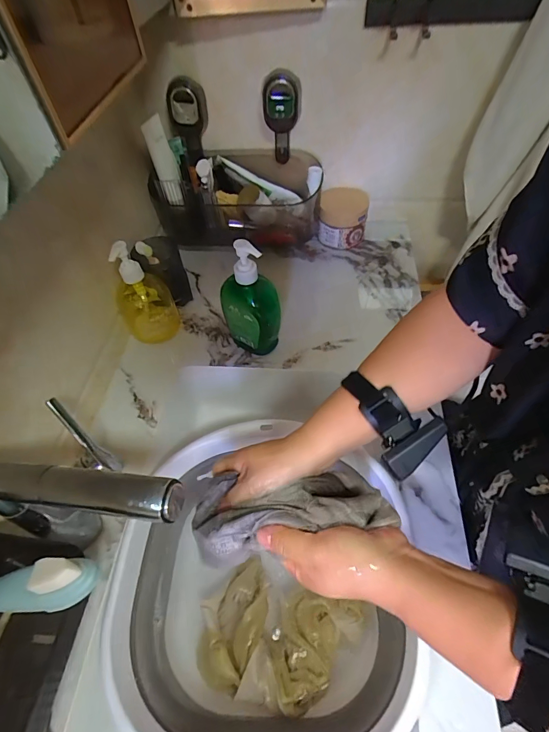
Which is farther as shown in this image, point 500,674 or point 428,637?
point 428,637

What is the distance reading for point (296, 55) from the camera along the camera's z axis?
1.882 ft

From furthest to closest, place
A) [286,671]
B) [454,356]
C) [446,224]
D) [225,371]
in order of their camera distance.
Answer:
1. [446,224]
2. [225,371]
3. [286,671]
4. [454,356]

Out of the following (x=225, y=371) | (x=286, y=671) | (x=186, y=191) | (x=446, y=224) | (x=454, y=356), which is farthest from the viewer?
(x=446, y=224)

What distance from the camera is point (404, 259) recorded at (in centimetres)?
70.0

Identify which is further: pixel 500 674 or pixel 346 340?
pixel 346 340

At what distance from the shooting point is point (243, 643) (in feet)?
1.361

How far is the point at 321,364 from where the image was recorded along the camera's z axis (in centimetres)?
57.5

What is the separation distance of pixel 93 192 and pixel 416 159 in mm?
555

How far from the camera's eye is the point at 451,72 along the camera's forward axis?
55.0 cm

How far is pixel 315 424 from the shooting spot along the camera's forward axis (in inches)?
14.09

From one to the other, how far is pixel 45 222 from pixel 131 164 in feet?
0.699

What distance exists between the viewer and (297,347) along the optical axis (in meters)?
0.593

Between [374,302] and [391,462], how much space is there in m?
0.373

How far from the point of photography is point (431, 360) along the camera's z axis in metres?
0.333

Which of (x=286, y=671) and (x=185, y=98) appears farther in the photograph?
(x=185, y=98)

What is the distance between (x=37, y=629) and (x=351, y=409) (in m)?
0.364

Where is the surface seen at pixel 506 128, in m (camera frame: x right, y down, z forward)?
(0.346, -0.355, 0.551)

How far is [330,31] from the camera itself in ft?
1.699

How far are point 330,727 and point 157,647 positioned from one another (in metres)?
0.198

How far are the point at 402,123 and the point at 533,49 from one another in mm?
185

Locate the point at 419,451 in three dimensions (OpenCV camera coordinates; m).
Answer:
(0.138, 0.081, 0.347)

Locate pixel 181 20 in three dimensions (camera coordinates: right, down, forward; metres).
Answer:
(-0.129, -0.482, 0.517)
